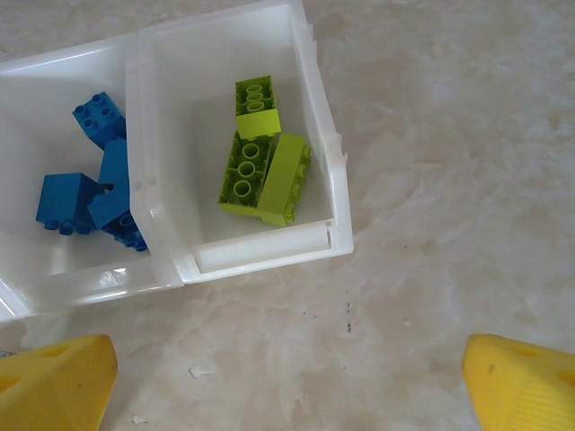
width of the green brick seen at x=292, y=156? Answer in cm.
Close to 2.7 centimetres.
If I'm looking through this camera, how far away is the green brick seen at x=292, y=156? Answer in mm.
The camera is 261 millimetres from the green brick seen at x=292, y=156.
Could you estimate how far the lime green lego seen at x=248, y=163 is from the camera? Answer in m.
Approximately 0.274 metres.
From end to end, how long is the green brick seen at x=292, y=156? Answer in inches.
I'd put the green brick seen at x=292, y=156 at 2.7 inches.
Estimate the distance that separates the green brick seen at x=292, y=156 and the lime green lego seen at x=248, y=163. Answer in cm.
Somewhere around 3.6 centimetres.
